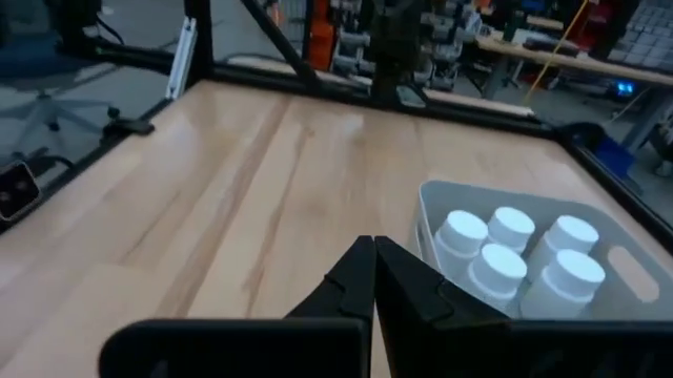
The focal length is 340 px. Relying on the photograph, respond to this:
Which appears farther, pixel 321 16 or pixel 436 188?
pixel 321 16

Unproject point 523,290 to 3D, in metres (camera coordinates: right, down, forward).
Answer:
(0.176, 0.094, 0.321)

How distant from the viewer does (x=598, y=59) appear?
1.935 metres

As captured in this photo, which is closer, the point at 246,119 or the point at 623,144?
the point at 246,119

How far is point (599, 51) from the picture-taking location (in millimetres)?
1944

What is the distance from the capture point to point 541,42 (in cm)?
185.2

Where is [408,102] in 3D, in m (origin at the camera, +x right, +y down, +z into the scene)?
(0.133, -0.165, 0.634)

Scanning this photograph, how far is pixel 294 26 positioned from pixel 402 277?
2.347m

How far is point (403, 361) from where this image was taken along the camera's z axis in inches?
2.83

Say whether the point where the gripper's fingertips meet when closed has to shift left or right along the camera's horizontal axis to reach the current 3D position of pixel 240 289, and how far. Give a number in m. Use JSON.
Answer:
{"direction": "left", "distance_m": 0.089}

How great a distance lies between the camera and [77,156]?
1.241ft

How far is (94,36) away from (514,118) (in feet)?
2.622

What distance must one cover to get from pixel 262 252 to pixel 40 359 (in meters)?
0.162

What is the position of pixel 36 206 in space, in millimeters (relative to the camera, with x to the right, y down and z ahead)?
(-275, 14, 309)

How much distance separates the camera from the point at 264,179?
40.3 cm

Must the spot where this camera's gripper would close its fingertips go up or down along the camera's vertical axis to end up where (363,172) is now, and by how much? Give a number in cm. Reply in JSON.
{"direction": "up", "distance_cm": 4.2}

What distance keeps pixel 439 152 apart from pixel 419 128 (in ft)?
0.268

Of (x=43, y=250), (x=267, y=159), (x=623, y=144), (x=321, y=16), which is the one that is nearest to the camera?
(x=43, y=250)

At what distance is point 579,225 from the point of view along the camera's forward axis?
30.2cm

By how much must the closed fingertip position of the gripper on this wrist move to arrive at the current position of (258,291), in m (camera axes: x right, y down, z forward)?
(-0.075, 0.064, 0.169)

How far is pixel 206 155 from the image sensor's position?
1.380 feet

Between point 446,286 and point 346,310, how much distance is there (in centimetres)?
2.3

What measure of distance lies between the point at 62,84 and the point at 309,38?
1320mm

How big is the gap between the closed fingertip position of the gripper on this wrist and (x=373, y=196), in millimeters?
303

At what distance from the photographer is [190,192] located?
1.187 ft

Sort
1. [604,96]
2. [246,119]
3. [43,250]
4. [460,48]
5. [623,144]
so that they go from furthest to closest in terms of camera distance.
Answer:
[604,96]
[623,144]
[460,48]
[246,119]
[43,250]
